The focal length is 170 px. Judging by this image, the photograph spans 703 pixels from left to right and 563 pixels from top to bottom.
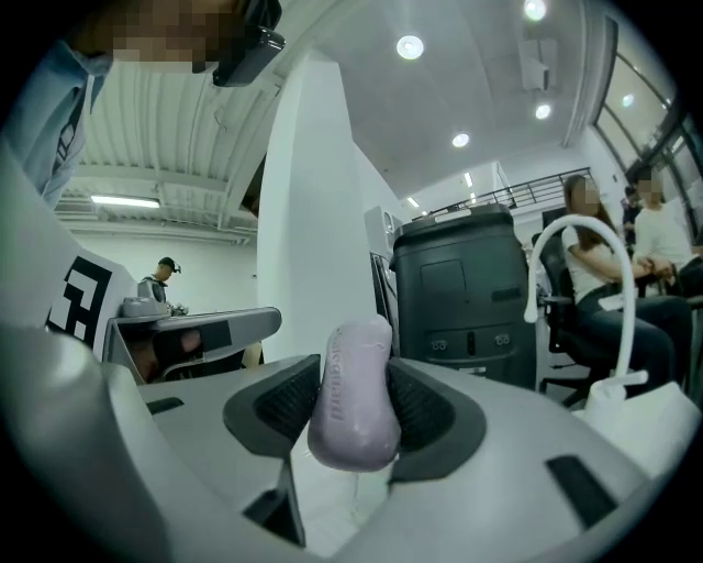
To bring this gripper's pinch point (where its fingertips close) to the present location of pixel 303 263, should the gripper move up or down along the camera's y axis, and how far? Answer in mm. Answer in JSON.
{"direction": "up", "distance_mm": 80}

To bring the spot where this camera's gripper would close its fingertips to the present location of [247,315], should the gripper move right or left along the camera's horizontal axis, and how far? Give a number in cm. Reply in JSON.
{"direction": "left", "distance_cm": 7.4}

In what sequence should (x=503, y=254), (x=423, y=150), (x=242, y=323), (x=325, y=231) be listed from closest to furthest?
(x=242, y=323) → (x=325, y=231) → (x=503, y=254) → (x=423, y=150)

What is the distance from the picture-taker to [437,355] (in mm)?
543

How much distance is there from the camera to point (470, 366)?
1.567ft

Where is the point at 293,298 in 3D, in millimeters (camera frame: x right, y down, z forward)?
(-98, 34, 266)

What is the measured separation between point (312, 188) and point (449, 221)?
47.5cm

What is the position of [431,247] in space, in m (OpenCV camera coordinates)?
(0.295, -0.114, 0.587)

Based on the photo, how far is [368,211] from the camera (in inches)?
79.87

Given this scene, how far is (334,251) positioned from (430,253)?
0.407 meters

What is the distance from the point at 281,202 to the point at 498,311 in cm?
70.8

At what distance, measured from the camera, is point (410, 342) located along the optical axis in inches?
23.79

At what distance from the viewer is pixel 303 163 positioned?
32.2 centimetres

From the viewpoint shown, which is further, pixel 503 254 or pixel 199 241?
pixel 199 241

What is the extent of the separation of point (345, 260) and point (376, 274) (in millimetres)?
672

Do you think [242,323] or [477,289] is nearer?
[242,323]

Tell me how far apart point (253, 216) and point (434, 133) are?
4.941 m

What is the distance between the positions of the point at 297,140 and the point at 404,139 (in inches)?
200.00

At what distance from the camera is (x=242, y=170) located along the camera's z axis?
57.55 inches

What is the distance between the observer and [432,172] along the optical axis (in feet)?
15.670

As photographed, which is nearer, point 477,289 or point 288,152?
point 288,152

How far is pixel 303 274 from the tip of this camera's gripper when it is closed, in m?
0.207

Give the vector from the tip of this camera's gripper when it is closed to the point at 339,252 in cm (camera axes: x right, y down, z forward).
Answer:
(-2.2, -11.1, 26.0)

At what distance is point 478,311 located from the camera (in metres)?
0.487

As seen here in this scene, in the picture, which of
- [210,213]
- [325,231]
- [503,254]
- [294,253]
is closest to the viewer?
[294,253]

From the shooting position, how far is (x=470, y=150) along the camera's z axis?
3616 mm

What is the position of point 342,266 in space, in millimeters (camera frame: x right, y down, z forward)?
(-24, -26, 365)
